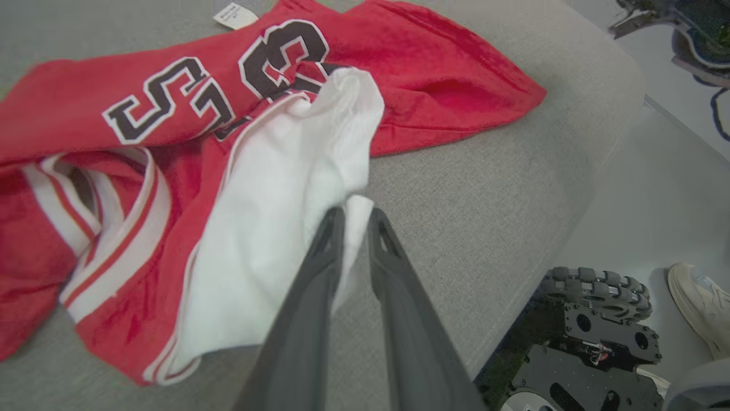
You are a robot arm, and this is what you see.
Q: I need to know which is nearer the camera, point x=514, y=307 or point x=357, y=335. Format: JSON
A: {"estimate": "point x=357, y=335"}
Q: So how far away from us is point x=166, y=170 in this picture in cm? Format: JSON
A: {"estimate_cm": 16.1}
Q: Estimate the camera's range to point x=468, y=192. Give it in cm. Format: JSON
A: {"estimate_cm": 21.5}
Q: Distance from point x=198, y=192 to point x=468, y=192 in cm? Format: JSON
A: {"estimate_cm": 18.4}
